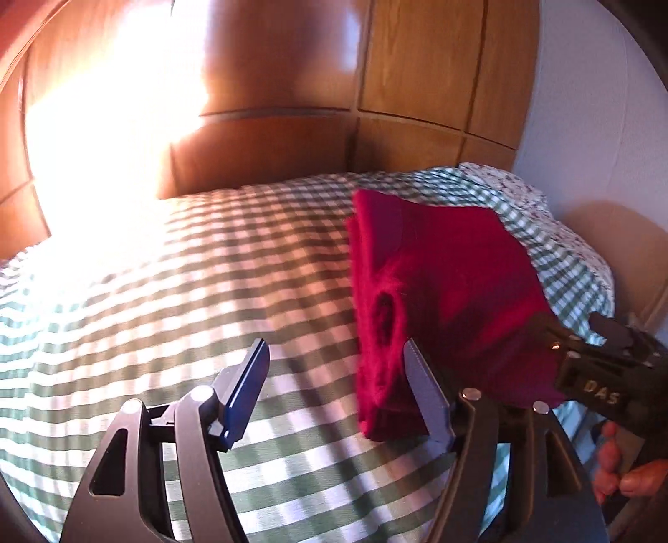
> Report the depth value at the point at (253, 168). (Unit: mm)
about 486 mm
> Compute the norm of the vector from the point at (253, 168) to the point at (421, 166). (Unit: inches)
about 18.1 in
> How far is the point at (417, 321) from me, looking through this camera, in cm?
about 13.9 cm
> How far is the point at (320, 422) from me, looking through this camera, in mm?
about 154 mm
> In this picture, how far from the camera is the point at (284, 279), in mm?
about 254 mm
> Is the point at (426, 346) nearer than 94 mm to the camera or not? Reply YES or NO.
NO
